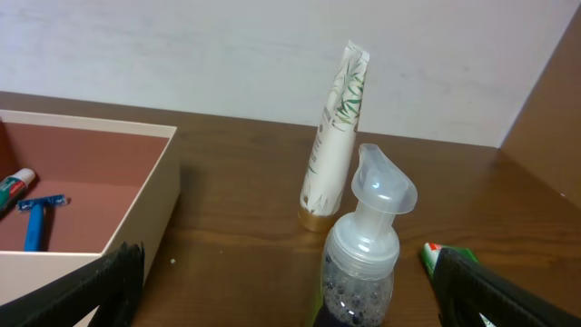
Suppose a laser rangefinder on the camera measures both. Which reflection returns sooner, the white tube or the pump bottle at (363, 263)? the pump bottle
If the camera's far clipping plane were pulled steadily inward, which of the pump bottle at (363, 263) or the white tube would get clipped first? the white tube
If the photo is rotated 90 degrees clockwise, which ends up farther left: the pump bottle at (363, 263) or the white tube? the pump bottle
